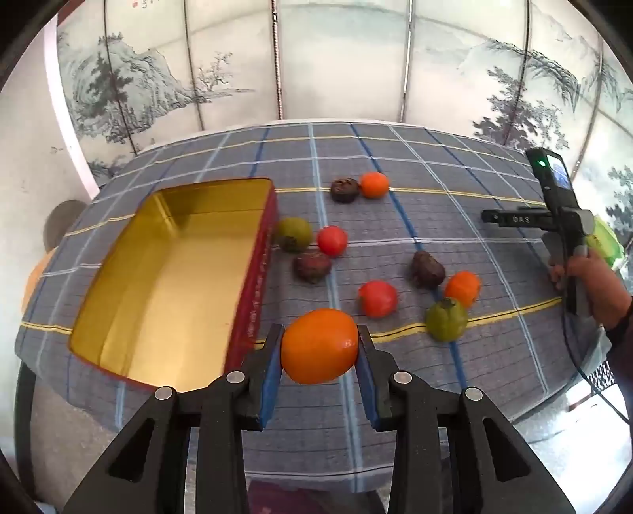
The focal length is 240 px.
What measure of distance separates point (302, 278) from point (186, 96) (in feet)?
4.071

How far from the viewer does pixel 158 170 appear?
1.385 ft

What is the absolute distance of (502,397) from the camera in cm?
14.4

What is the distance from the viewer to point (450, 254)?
0.250 meters

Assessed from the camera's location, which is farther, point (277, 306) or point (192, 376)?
point (277, 306)

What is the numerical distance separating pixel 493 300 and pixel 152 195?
16.88 inches

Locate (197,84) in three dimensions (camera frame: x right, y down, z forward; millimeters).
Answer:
(-574, -878, 813)

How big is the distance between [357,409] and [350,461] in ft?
0.133

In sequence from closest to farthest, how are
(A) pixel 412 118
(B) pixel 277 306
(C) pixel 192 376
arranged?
(C) pixel 192 376 → (B) pixel 277 306 → (A) pixel 412 118

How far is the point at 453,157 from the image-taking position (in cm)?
43.5

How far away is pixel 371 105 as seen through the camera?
797mm

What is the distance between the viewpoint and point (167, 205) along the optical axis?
282 millimetres

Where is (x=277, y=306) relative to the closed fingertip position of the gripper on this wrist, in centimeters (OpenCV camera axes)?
(-3.4, 0.0, 8.1)

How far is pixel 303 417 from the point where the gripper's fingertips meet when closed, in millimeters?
77

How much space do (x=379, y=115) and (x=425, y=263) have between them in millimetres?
892

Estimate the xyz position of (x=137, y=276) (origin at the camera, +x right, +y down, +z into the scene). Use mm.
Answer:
(-214, 11, 233)

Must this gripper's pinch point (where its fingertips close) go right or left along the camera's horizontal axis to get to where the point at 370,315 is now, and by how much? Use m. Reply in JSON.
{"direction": "right", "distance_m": 0.044}

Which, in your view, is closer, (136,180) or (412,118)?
(136,180)

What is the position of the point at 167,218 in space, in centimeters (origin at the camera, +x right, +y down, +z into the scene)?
(-21.1, -7.0, 29.2)

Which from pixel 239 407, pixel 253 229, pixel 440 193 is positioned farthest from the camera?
pixel 440 193

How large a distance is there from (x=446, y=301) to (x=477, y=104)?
100.1 cm

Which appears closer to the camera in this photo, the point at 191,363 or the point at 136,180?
the point at 191,363

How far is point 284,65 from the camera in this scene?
669 millimetres

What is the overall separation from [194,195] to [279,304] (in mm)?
188

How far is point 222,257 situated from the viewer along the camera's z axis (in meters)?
0.250

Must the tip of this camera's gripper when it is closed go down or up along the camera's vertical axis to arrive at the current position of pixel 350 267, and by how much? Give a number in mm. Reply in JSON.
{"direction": "up", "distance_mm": 35}

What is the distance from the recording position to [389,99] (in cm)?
76.9
